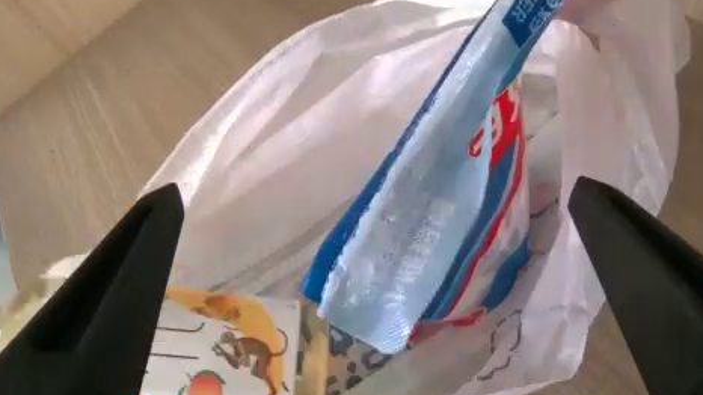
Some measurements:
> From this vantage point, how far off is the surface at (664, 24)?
Around 16.9 centimetres.
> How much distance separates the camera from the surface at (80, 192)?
40.3 centimetres, roughly.
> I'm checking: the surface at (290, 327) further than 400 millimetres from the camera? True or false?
false
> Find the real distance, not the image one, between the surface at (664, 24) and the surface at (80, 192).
The distance is about 40.8 centimetres.
